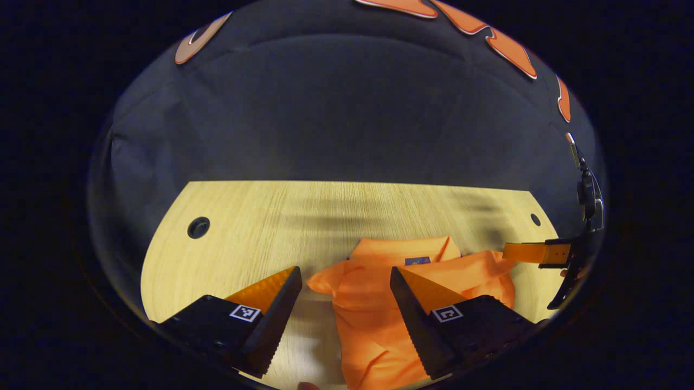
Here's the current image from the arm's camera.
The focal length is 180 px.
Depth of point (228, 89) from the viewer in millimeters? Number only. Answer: 182
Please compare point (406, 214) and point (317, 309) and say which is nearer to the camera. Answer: point (317, 309)
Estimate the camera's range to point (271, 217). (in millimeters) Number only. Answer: 287
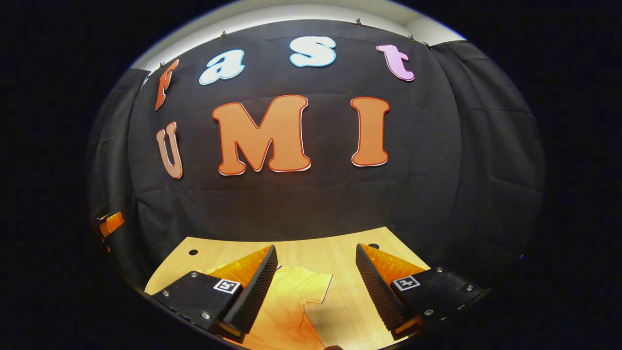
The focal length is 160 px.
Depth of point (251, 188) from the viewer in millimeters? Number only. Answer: 579
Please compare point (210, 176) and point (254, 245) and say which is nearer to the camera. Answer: point (210, 176)
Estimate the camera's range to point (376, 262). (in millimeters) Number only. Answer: 99
